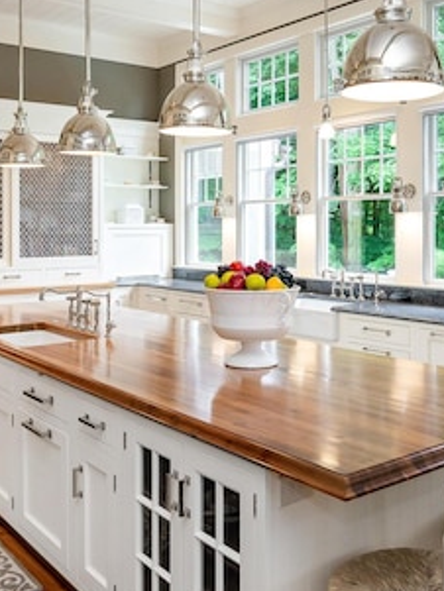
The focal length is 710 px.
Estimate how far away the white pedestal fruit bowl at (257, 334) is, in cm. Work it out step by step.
Edges: (206, 294), (298, 294)
Actual size: about 31.3 cm
Size in the image = 298 - 206 = 92 px
Depth = focal length * actual size / size in the image = 710 * 31.3 / 92 = 241.6 cm
